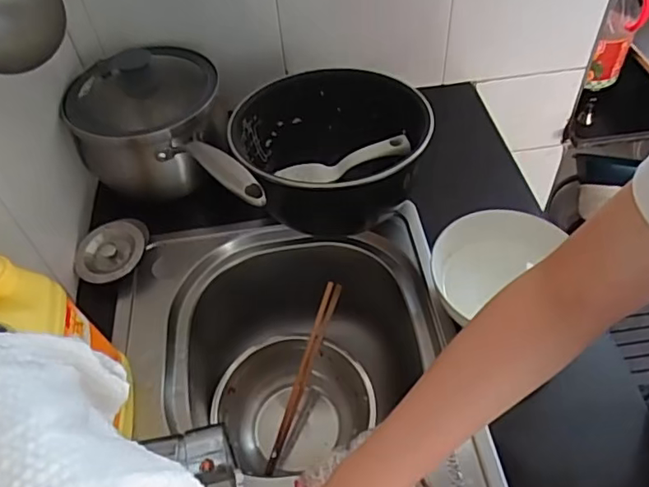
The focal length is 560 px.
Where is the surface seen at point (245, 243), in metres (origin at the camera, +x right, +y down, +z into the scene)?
(-0.099, -0.001, 0.700)

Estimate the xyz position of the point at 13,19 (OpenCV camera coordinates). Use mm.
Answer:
(-245, -177, 434)

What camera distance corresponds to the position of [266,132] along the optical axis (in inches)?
28.76

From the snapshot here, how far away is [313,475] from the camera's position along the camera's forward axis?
51.7 centimetres

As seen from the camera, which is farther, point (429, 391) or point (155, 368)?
point (155, 368)

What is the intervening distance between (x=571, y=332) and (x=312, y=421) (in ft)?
1.435

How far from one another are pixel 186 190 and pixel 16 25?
1.076 feet

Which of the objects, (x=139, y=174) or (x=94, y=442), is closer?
(x=94, y=442)

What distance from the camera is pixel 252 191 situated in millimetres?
534

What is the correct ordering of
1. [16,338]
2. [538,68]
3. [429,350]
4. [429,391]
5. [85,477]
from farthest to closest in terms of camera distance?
1. [538,68]
2. [429,350]
3. [429,391]
4. [16,338]
5. [85,477]

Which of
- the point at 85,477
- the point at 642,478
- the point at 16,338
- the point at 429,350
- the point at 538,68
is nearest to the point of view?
the point at 85,477

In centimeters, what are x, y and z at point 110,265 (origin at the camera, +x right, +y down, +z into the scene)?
(-25.3, 2.5, 66.5)

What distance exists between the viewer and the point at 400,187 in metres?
0.639

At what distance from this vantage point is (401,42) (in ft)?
4.215

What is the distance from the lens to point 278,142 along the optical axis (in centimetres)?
76.2

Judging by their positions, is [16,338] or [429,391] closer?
[16,338]

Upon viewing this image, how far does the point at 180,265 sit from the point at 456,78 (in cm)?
52.8

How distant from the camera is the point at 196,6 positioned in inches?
41.34

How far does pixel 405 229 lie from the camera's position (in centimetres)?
70.1

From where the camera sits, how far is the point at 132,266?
0.653m

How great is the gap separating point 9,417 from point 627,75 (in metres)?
1.088

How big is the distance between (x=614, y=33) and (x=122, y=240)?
870mm

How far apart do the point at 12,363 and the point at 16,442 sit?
34 millimetres
